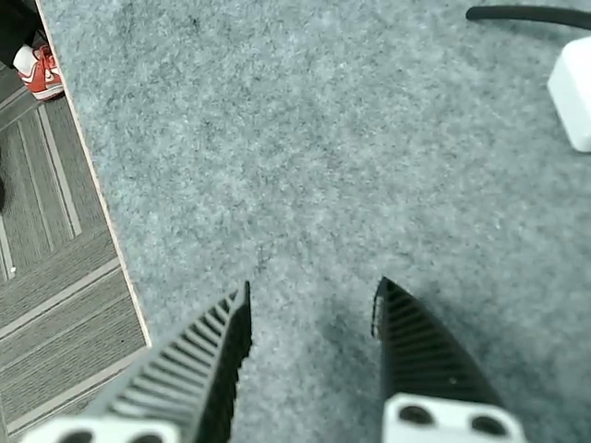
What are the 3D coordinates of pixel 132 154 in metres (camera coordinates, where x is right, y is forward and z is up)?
(-0.075, 0.195, 0.032)

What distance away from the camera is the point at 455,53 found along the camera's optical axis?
15.6cm

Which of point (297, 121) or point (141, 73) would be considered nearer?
point (297, 121)

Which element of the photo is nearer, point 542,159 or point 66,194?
point 542,159

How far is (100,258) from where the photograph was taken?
44.91 inches

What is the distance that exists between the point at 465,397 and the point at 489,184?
8.4cm

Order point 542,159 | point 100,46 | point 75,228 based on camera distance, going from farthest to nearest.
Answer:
1. point 75,228
2. point 100,46
3. point 542,159

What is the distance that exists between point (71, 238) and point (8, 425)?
20.46 inches

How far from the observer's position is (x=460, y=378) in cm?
8.3

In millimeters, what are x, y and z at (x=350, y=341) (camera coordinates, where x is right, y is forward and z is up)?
(19, 143, -41)

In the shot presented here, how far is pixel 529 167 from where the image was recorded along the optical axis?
13.8cm

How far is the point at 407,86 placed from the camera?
15.9cm

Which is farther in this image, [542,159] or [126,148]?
[126,148]

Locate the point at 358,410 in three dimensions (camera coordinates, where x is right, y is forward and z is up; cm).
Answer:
(2.1, 13.7, -6.2)

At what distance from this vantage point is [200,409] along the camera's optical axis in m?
0.078

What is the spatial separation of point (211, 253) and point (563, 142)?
0.131 metres

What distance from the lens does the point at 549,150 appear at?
0.137 meters

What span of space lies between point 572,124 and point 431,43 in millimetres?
60

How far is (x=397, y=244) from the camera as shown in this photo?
0.478ft

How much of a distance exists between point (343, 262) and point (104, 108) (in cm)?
14.4

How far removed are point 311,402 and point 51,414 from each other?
3.932 feet

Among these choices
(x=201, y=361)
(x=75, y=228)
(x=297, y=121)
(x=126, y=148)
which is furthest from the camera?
(x=75, y=228)

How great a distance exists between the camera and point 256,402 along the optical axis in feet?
0.485
